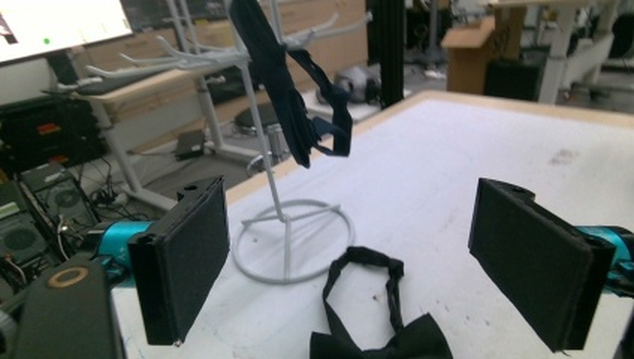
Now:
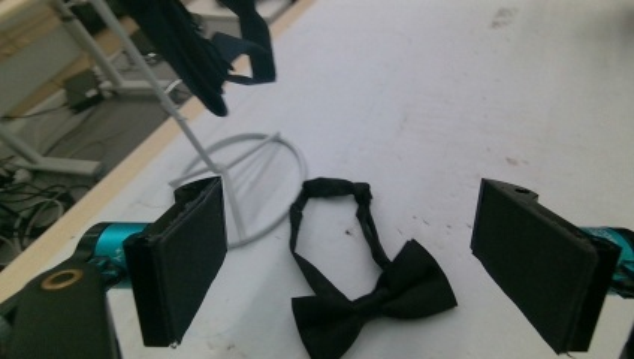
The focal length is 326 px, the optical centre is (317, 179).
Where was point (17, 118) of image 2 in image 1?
[136, 154]
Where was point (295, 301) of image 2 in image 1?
[314, 335]
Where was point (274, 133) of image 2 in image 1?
[335, 205]
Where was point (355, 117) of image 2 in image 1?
[406, 208]
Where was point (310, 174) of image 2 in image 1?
[355, 243]
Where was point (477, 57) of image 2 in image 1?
[530, 184]
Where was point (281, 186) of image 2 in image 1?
[330, 246]
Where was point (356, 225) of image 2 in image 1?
[384, 293]
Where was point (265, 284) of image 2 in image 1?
[293, 320]
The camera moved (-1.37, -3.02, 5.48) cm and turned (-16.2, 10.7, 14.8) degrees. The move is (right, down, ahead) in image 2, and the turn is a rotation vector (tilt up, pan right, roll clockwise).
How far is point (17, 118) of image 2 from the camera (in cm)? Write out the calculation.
Match in image 1: (136, 154)
Lens distortion: small
Without the rotation = (136, 154) rotated by (16.2, -10.7, -14.8) degrees = (21, 114)
Shift in x = 21 - 17 = 4 px, too small to triangulate
Depth: about 191.5 cm
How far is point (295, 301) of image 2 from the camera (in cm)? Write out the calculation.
Match in image 1: (314, 335)
Lens distortion: small
Without the rotation = (314, 335) rotated by (16.2, -10.7, -14.8) degrees = (281, 238)
Shift in y = 238 - 301 = -63 px
Pixels from centre = 238 - 179 = 59 px
Depth = (focal length * move down - pixels from centre * move ahead) / shift = (326 * (-3.02) - 59 * 5.48) / (-63) = (-984.52 - 323.32) / (-63) = -1307.84 / (-63) = 20.8 cm
